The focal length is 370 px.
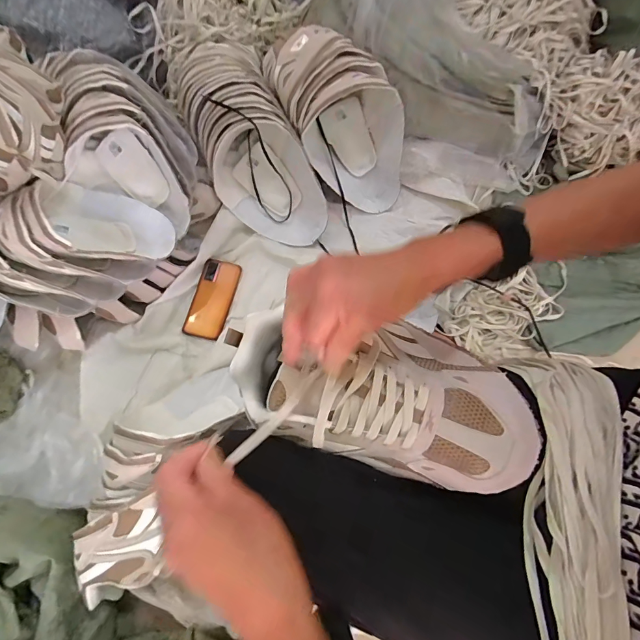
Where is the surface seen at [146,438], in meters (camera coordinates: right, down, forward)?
(-0.246, 0.168, 0.524)

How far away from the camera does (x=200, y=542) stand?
0.197m

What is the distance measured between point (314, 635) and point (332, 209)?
2.399 feet

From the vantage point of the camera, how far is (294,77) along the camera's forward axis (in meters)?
0.668

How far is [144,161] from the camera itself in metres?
0.665

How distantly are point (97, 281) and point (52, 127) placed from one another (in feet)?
0.791

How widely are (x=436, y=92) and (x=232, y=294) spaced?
55.8cm

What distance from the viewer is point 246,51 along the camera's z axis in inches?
30.15

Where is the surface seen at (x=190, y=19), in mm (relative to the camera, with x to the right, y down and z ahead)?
(-267, -619, 761)

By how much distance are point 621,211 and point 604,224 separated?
1.2 cm

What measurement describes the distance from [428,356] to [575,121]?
0.695m

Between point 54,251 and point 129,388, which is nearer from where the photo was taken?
point 54,251

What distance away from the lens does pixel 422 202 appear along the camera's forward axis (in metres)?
0.794

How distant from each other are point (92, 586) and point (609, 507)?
0.597 meters

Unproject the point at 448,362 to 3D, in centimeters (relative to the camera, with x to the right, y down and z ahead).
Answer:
(11.7, 3.9, 33.7)

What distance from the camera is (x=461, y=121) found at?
0.743 metres

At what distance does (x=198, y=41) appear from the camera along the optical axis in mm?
777

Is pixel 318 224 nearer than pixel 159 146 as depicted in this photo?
No

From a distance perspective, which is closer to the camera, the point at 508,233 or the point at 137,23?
the point at 508,233

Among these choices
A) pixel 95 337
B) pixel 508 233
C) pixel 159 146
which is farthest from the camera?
pixel 95 337

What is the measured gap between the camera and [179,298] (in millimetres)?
738

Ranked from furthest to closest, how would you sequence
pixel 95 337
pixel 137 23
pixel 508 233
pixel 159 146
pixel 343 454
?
pixel 137 23 → pixel 95 337 → pixel 159 146 → pixel 343 454 → pixel 508 233

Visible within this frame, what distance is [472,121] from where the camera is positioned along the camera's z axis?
0.741m
